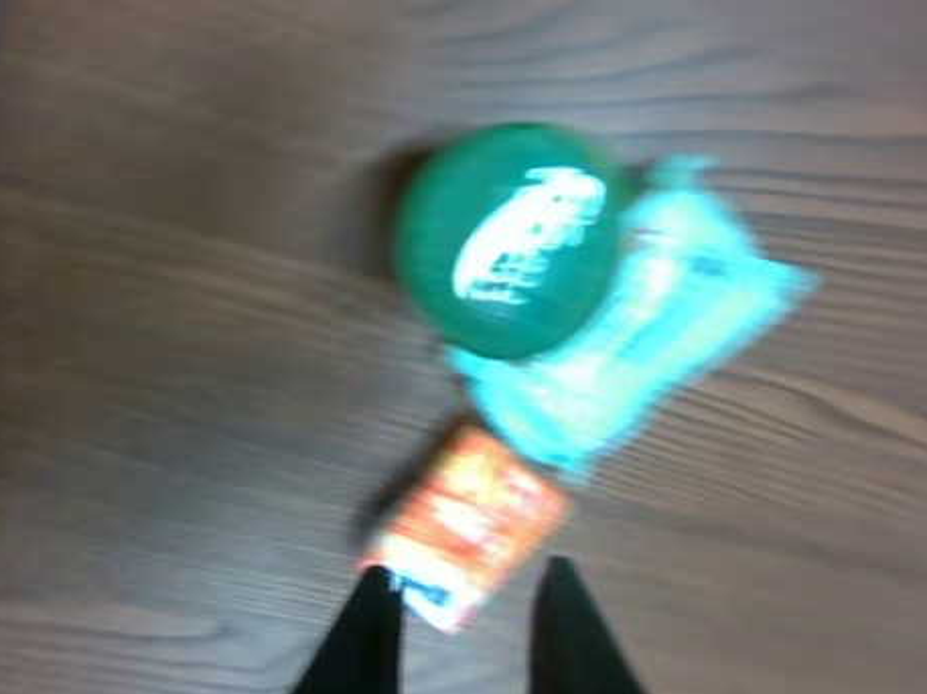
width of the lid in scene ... 6 cm
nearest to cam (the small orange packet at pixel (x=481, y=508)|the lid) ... the lid
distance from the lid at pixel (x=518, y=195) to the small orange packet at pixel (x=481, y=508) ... 13 cm
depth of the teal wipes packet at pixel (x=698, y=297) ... 25 cm
